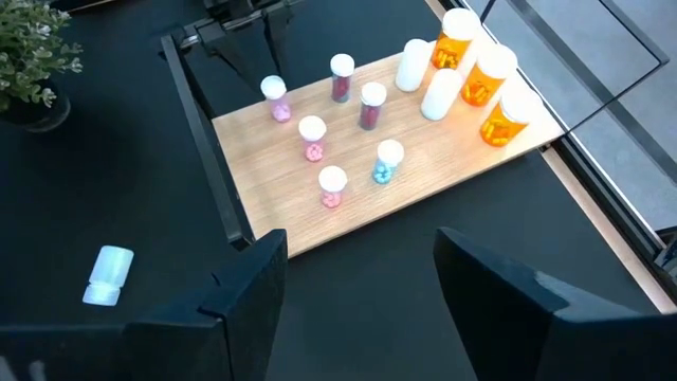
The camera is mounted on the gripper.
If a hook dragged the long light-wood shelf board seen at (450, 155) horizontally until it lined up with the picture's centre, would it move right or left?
left

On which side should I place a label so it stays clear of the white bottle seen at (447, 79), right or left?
left

